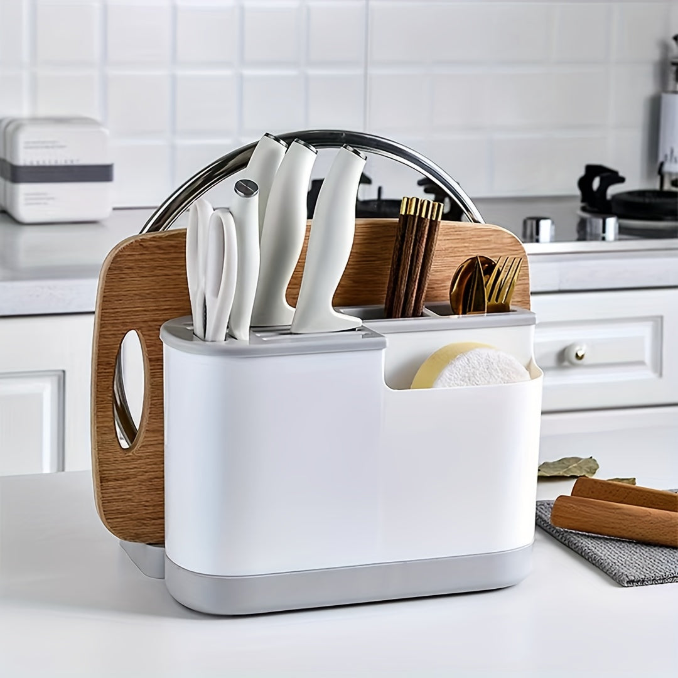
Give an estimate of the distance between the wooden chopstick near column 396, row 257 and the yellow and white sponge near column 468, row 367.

12 cm

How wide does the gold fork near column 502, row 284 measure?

2 cm

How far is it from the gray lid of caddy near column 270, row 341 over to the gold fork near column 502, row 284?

21 cm

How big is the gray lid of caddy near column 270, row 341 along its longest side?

16 cm

